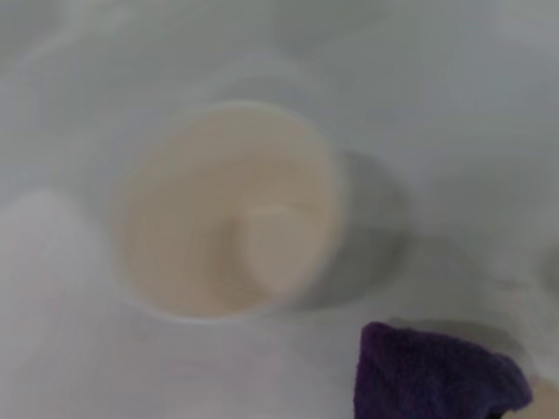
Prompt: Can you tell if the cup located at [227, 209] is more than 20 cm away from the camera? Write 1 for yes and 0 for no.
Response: 1

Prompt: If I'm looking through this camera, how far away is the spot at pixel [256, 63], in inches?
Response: 11.0 in

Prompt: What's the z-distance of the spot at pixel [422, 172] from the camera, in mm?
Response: 246 mm

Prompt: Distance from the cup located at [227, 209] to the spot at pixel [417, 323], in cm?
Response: 9.7 cm

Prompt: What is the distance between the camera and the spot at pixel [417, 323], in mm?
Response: 227 mm

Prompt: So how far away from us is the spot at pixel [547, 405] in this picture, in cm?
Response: 20.4 cm

